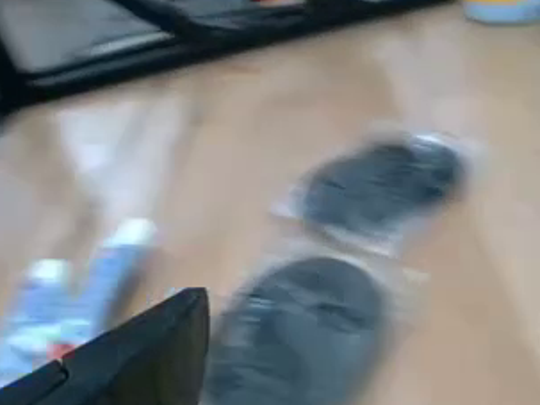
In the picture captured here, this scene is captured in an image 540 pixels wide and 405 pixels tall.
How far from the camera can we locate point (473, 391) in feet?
0.657

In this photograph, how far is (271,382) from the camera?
23.2 cm

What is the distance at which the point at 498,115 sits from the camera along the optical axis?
363 mm

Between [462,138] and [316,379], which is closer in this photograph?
[316,379]

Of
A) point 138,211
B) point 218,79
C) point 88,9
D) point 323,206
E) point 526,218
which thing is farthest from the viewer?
point 88,9

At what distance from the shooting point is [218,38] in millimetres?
610

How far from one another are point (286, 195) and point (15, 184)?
9.96 inches

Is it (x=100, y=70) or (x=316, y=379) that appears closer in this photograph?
(x=316, y=379)

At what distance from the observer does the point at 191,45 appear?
2.031 feet

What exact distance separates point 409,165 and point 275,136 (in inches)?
5.10

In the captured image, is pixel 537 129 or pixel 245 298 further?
pixel 537 129

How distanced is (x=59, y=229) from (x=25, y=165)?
142mm

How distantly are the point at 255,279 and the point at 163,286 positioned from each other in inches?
2.42

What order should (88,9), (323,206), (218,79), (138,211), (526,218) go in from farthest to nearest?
(88,9) > (218,79) > (138,211) > (323,206) > (526,218)

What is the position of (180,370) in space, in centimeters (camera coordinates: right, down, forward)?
(-1.4, 2.6, 9.3)

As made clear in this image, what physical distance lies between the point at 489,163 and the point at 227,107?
249 millimetres

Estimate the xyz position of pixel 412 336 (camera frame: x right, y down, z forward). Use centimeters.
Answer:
(5.8, 5.4, 23.3)

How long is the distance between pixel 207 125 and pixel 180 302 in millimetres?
390

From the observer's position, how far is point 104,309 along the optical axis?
0.988 ft

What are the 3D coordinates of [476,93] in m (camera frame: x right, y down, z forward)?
(0.144, -0.075, 0.399)

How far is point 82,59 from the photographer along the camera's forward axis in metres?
0.668

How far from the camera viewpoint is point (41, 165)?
0.514 m

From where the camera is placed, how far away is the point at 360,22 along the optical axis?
1.923 feet
